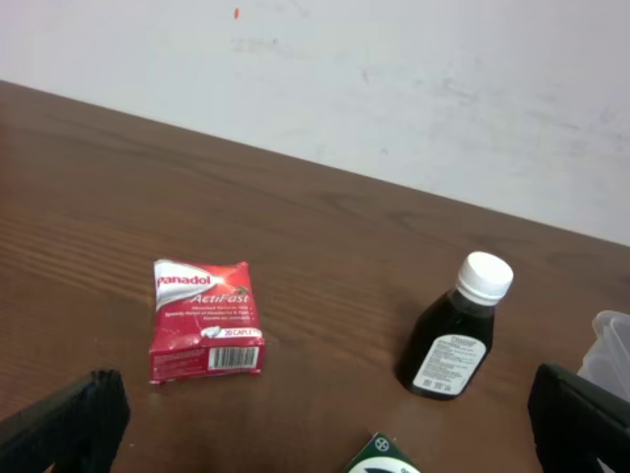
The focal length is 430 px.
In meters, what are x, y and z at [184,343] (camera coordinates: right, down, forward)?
(-0.080, 0.065, 0.261)

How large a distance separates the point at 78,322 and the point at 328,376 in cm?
18.0

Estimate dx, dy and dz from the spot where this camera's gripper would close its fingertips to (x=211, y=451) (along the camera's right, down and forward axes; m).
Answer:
(-0.059, 0.089, 0.148)

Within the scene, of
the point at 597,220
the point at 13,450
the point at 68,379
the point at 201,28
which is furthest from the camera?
the point at 597,220

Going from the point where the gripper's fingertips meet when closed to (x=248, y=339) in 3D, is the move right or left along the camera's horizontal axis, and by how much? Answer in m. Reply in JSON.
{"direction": "left", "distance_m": 0.042}

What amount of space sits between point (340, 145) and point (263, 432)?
1.397 ft

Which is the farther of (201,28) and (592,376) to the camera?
(201,28)

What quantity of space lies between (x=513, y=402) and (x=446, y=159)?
351 millimetres

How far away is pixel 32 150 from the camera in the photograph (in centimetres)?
48.5

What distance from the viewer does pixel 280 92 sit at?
575mm

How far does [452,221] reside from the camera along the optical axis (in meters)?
0.552

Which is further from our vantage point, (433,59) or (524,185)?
(524,185)

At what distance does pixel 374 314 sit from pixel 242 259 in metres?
0.131

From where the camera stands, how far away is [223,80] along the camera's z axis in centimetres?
58.0

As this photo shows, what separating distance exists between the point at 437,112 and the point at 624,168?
0.256m

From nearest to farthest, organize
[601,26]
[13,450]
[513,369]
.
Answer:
[13,450] < [513,369] < [601,26]

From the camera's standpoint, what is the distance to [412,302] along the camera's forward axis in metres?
0.394

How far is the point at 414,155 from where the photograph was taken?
1.931 feet

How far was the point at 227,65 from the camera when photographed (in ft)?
1.866

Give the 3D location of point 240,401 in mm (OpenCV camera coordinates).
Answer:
(-48, 106, 274)

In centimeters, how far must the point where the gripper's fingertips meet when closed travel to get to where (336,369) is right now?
22.5

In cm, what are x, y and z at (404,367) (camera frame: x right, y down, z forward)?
(6.5, 9.5, 30.8)

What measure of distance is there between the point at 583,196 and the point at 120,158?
60.7cm

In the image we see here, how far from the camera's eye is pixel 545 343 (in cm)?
38.6

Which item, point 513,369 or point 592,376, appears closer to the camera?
point 592,376

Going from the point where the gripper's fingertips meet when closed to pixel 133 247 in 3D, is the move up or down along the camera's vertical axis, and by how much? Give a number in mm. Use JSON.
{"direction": "up", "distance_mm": 24}

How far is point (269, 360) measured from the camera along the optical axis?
305 mm
